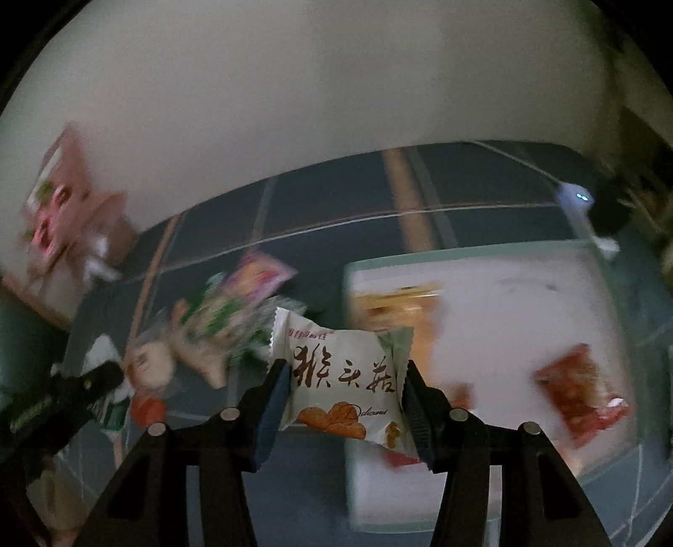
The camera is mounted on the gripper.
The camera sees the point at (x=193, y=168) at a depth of 37 cm.
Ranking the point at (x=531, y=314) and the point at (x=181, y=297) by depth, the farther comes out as the point at (x=181, y=297).
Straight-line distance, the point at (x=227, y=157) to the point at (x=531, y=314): 48 cm.
